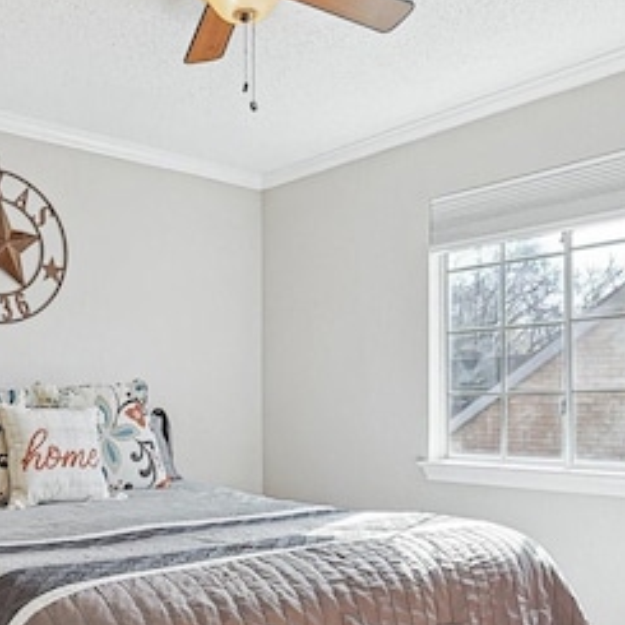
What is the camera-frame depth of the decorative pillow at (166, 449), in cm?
354.9
